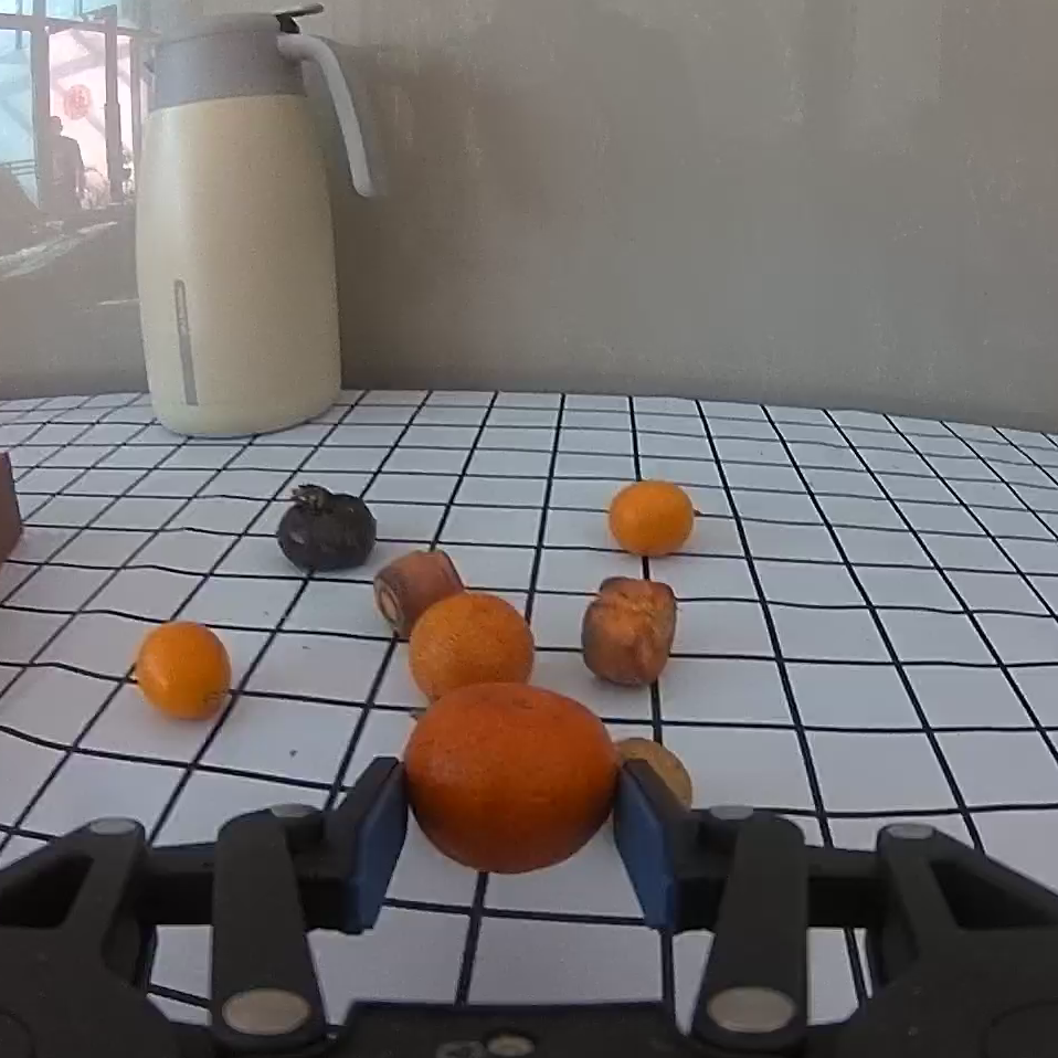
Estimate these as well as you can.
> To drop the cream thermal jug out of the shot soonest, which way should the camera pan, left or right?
right
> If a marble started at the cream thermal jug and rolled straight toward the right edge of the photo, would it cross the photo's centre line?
yes
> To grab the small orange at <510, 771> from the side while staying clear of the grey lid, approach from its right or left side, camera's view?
right
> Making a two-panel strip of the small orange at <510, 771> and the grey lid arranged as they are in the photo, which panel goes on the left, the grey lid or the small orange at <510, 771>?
the grey lid
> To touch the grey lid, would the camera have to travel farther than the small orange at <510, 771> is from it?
yes
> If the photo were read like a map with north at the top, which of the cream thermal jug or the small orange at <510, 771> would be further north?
the cream thermal jug
